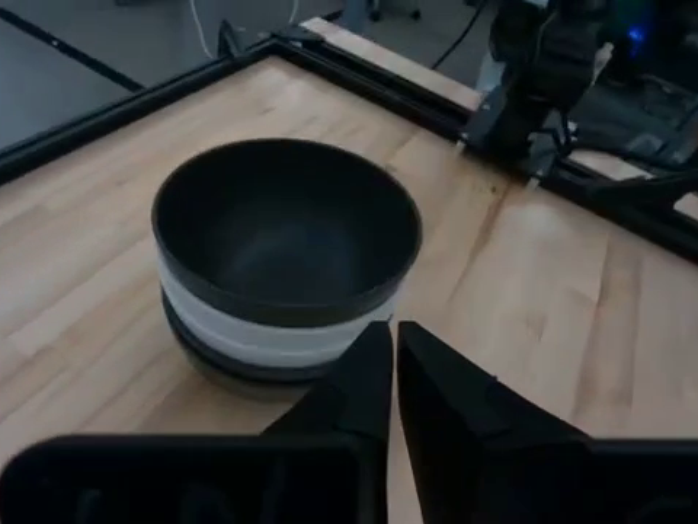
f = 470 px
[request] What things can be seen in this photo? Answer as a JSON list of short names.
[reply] ["stacked black and white bowls", "wooden tabletop", "black gripper fingers", "black metal rails", "black equipment at the back", "cables", "blue light"]
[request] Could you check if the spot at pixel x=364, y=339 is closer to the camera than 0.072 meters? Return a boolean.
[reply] False
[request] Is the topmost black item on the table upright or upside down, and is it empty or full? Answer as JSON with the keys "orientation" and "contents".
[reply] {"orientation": "upright", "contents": "empty"}
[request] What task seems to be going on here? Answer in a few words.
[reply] stacking or unstacking bowls
